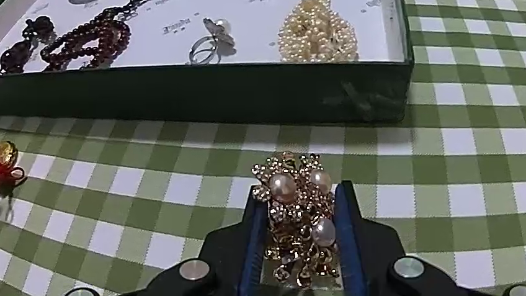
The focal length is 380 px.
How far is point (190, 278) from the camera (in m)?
0.071
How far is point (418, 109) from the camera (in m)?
0.167
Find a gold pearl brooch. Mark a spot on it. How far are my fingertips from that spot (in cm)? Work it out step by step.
Where the fingertips would meet: pixel (301, 209), depth ≈ 12.9 cm
Gold pearl brooch: pixel (312, 34), depth ≈ 19.1 cm
Ahead = object depth - fingertip depth = 19.1 - 12.9 = 6.2 cm
Right of the fingertips ≈ 0.6 cm
Down from the fingertips ≈ -7.2 cm
Straight-line distance = √(ahead² + right² + down²) = √(6.2² + 0.6² + (-7.2)²) = 9.5 cm
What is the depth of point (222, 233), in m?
0.091
